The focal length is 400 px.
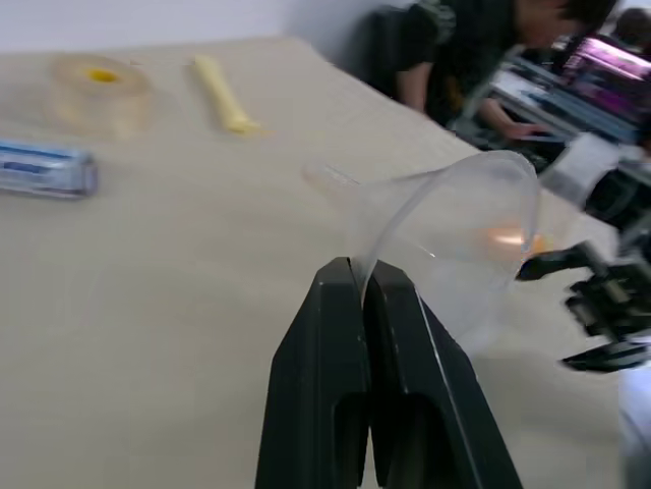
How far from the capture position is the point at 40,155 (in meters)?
0.345

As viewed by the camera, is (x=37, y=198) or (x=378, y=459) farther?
(x=37, y=198)

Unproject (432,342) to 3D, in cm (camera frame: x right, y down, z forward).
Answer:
(1.8, 1.6, 6.5)

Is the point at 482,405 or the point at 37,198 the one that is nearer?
the point at 482,405

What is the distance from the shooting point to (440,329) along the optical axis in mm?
69

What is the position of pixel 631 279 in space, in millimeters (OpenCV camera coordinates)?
(260, 29, 333)

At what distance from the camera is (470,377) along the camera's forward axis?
0.208 ft

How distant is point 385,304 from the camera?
0.070 meters

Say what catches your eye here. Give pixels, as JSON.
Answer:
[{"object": "clear funnel", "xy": [447, 219]}]

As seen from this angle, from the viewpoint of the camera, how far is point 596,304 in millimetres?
348

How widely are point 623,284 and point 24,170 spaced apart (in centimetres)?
52.4

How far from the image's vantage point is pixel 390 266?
8.4cm

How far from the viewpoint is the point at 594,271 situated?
0.352 meters

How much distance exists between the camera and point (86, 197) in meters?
0.351

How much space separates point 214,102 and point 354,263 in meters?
0.537

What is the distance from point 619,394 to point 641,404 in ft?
0.080

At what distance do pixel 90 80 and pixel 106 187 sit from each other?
0.508 ft
